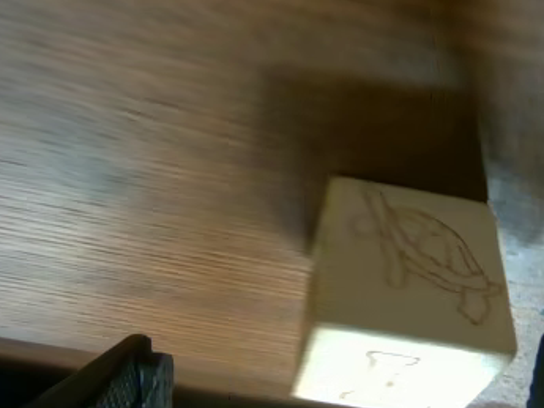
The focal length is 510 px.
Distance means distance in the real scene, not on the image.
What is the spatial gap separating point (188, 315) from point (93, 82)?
0.073 metres

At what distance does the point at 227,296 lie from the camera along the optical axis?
0.129 meters

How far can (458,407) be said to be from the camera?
0.280 ft

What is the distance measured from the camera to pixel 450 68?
0.072 metres

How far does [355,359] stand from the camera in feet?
0.253

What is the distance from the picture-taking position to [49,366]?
0.585 ft

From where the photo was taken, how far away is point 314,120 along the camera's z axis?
8.4 cm

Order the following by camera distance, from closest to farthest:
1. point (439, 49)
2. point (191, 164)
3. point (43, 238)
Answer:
point (439, 49), point (191, 164), point (43, 238)

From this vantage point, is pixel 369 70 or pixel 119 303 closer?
pixel 369 70

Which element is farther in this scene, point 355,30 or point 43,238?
point 43,238

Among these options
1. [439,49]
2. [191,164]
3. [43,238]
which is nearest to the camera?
[439,49]

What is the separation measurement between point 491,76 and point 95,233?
88mm

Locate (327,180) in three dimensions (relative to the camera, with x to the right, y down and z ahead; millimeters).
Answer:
(10, -4, 94)

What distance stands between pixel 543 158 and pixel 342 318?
4.4 centimetres

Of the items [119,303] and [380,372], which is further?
[119,303]

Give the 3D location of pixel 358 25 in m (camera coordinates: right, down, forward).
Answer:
(0.012, -0.025, 0.070)

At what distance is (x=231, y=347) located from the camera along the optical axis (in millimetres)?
150

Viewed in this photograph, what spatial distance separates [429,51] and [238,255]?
0.063 meters

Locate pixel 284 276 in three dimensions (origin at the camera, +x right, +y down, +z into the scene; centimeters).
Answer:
(0.3, 1.7, 11.9)

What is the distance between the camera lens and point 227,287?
126 millimetres

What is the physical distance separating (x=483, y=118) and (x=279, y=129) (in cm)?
3.3

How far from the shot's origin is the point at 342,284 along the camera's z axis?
0.247 feet

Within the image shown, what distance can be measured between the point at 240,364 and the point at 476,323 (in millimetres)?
99
